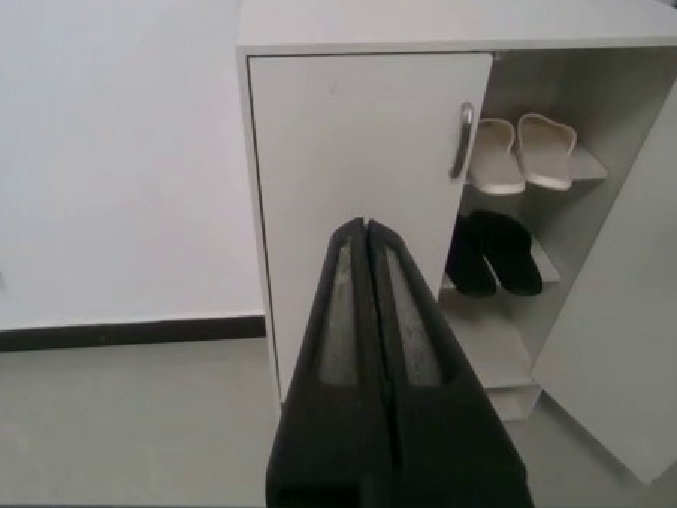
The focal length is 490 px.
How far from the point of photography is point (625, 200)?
709 mm

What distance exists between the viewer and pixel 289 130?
1.767 feet

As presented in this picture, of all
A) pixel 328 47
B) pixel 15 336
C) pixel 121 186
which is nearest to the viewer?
pixel 328 47

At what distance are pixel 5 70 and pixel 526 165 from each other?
820 mm

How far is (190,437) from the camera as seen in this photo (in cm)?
104.0

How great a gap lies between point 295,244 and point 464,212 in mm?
488

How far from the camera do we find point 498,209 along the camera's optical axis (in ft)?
3.37

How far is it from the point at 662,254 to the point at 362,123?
1.551 feet

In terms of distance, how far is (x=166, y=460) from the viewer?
3.290 ft

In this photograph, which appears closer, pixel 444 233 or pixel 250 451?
pixel 444 233

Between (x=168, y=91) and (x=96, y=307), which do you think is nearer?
(x=168, y=91)

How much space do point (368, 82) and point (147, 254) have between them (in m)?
0.69

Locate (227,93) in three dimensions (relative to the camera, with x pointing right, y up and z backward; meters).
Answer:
(-0.185, 0.268, -0.808)

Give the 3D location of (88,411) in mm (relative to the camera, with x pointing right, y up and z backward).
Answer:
(-558, -353, -1066)

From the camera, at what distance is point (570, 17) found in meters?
0.58

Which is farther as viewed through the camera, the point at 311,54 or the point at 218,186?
the point at 218,186

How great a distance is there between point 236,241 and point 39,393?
1.932 ft

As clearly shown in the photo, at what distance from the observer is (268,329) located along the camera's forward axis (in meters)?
0.75

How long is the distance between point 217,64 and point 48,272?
0.60 m

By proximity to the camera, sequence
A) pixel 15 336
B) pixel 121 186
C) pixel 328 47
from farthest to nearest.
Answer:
1. pixel 15 336
2. pixel 121 186
3. pixel 328 47

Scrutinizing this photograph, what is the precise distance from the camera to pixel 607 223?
741 millimetres

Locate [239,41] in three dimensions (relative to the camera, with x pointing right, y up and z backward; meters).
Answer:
(-0.095, 0.206, -0.468)

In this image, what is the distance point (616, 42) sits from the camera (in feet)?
1.74
